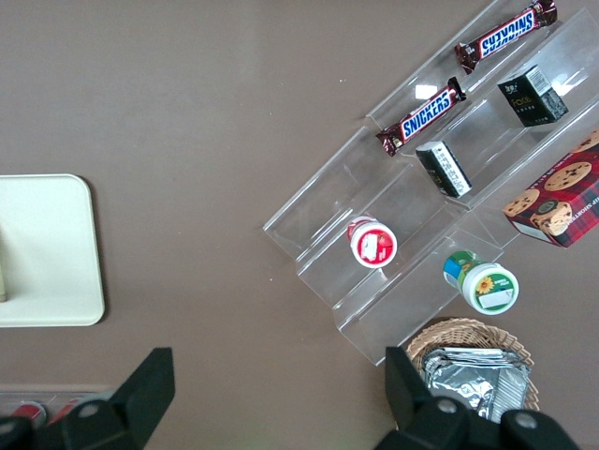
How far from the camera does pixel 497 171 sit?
0.581 m

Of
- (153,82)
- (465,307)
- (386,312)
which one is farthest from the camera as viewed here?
(465,307)

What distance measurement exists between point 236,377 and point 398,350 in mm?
591

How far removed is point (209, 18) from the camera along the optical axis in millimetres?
560

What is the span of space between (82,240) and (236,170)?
0.283 m

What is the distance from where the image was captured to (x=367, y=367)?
25.81 inches

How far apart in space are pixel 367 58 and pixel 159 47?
1.038ft

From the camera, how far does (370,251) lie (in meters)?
0.416

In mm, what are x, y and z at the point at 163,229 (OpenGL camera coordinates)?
(-235, -12, -617)

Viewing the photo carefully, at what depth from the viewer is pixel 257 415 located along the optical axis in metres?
0.671

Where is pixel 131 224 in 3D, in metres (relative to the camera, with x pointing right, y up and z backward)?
(-0.287, -0.004, -0.616)

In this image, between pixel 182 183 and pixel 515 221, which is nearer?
pixel 515 221

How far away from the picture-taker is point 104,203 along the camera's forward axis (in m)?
0.611

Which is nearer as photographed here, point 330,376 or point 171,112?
point 171,112

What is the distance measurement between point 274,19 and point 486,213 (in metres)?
0.414

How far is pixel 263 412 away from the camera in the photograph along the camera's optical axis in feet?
2.199

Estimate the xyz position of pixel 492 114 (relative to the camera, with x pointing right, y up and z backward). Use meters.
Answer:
(0.289, 0.165, -0.576)

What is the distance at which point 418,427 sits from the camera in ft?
0.301

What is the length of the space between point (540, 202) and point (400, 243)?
0.813 feet

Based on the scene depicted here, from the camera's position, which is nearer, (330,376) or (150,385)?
(150,385)

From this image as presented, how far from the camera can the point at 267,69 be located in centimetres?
57.1

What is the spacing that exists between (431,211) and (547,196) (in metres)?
0.229

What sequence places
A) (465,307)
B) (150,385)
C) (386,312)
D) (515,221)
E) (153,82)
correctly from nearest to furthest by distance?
1. (150,385)
2. (515,221)
3. (386,312)
4. (153,82)
5. (465,307)
